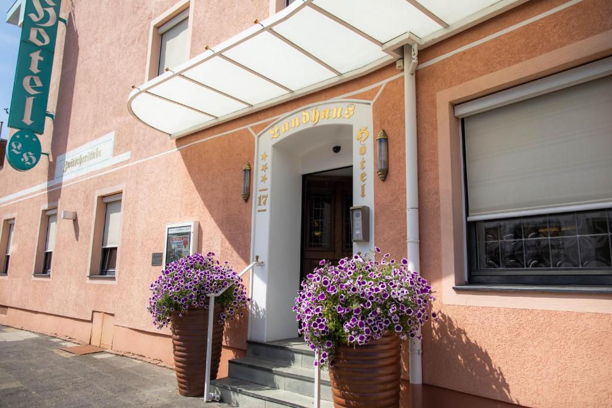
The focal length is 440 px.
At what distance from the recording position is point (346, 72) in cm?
490

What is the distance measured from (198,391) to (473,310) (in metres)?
3.27

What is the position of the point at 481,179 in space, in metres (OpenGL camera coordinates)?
(1.55, 0.22, -3.89)

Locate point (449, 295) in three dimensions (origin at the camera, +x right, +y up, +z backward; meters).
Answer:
(1.21, -0.77, -3.71)

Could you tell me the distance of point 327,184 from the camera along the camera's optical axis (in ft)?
20.8

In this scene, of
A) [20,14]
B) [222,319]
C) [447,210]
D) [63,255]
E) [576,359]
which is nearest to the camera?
[576,359]

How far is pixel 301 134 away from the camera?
18.0ft

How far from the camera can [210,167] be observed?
654 centimetres

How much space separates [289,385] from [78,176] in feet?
25.0

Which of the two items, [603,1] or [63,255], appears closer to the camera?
[603,1]

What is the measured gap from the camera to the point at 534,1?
356 centimetres

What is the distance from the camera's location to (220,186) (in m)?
6.30

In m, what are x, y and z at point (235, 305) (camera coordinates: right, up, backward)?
(-0.85, -1.24, -5.34)

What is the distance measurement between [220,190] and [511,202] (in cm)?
395

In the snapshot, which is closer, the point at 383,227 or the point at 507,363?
the point at 507,363

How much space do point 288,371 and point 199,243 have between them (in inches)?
104

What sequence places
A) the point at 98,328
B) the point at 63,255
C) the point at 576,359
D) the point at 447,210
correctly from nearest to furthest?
the point at 576,359 → the point at 447,210 → the point at 98,328 → the point at 63,255

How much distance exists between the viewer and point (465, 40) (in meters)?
3.97

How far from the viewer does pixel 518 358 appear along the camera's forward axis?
129 inches

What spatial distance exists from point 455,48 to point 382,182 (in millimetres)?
1403

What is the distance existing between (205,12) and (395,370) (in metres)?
6.16

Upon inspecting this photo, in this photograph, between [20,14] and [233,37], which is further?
[20,14]

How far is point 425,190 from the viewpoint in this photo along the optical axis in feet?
13.2
